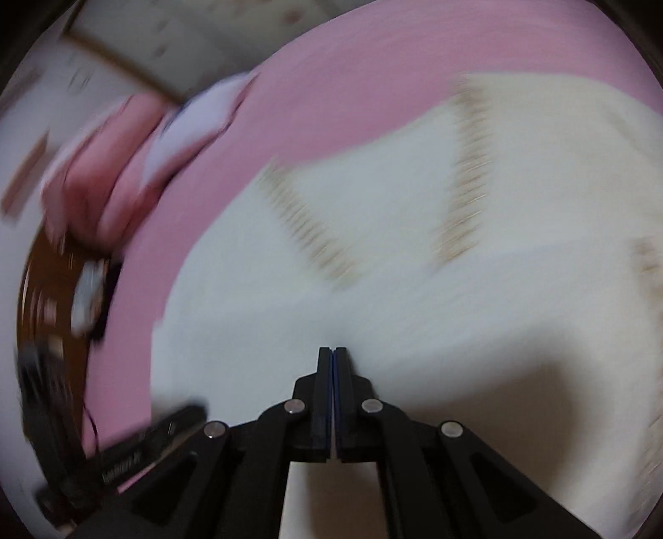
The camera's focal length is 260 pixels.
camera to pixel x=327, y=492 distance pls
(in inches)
3.9 in.
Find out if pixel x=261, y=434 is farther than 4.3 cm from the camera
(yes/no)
Yes.
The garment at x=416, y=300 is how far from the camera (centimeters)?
12.4 cm.
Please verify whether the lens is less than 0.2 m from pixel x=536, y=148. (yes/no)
Yes.
